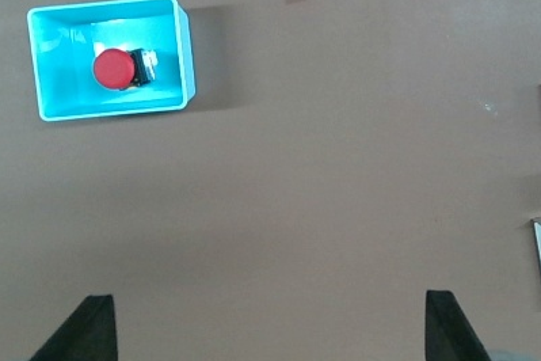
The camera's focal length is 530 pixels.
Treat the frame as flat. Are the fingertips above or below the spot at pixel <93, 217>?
Below
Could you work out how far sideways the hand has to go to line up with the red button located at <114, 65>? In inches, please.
Left: 6.7 inches
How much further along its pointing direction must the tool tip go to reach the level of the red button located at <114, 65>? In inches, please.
13.2 inches
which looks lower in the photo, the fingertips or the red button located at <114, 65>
The fingertips
